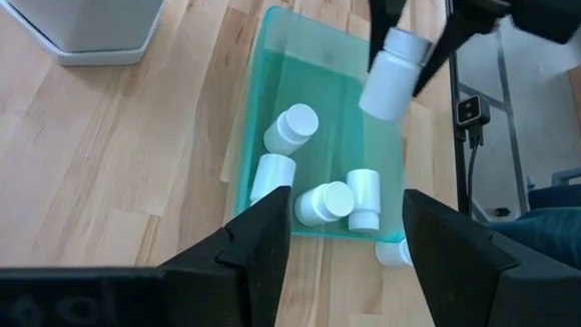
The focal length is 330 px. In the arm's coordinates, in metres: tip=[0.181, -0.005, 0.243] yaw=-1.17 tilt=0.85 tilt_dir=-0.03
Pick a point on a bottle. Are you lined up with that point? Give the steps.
Bottle: at (386, 96)
Going straight down, the gripper lands at: (224, 261)
Gap right in the image ≈ 0.085 m
Gap up in the image ≈ 0.117 m
Image right, in the arm's axes = (cos(yaw), sin(yaw)) = (cos(-1.17), sin(-1.17)) = (0.390, -0.921)
Image up, in the arm's axes = (-sin(yaw), cos(yaw)) = (0.921, 0.390)
Move = gap right × image right + gap up × image up = 0.085 × (0.390, -0.921) + 0.117 × (0.921, 0.390) = (0.141, -0.033) m
Target = tip + move = (0.181, -0.005) + (0.141, -0.033) = (0.322, -0.038) m
Distance to move = √(0.141² + (-0.033)²) = 0.145 m
Lined up (within 0.02 m)? 0.145 ≥ 0.02, so no
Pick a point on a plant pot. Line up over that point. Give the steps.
Plant pot: at (90, 15)
Going straight down, the gripper lands at: (224, 261)
Gap right in the image ≈ -0.139 m
Gap up in the image ≈ 0.170 m
Image right, in the arm's axes = (cos(yaw), sin(yaw)) = (cos(-1.17), sin(-1.17)) = (0.390, -0.921)
Image up, in the arm's axes = (-sin(yaw), cos(yaw)) = (0.921, 0.390)
Move = gap right × image right + gap up × image up = -0.139 × (0.390, -0.921) + 0.170 × (0.921, 0.390) = (0.102, 0.194) m
Target = tip + move = (0.181, -0.005) + (0.102, 0.194) = (0.283, 0.189) m
Distance to move = √(0.102² + 0.194²) = 0.219 m
Lined up already (within 0.02 m)? 0.219 ≥ 0.02, so no
